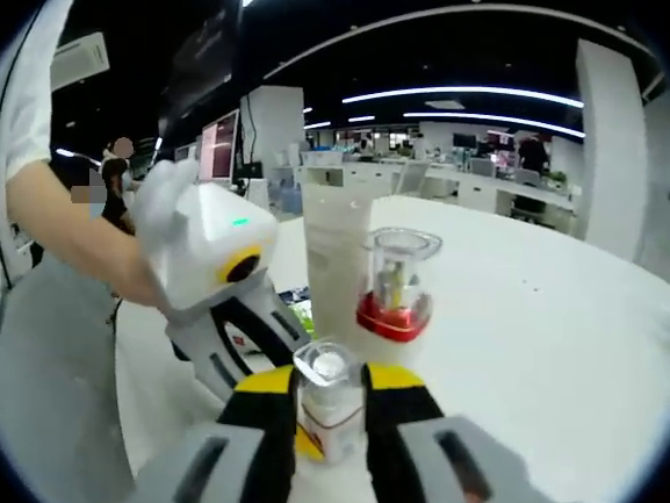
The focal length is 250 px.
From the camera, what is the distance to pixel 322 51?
2.85 m

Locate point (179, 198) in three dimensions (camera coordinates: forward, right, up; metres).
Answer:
(0.099, -0.076, 0.027)

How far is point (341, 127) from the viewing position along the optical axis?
514.2 cm

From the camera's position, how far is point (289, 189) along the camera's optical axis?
3675 mm

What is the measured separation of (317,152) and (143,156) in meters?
3.60

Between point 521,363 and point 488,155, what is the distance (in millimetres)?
4859

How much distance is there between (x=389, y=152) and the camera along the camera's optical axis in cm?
494.7

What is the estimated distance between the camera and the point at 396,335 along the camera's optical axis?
0.12 meters

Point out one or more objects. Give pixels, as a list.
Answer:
- white table (541,352)

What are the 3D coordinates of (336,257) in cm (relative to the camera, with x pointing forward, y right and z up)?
(14.8, 0.1, -0.4)

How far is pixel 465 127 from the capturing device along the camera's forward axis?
4.31 metres

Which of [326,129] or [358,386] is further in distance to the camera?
[326,129]

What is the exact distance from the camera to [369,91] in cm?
429.8

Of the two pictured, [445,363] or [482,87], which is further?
[482,87]

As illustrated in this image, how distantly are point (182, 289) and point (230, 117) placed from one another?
0.73m

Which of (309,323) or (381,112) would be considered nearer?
(309,323)

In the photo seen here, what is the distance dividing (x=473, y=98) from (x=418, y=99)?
49.09 inches

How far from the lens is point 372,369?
9.7 cm
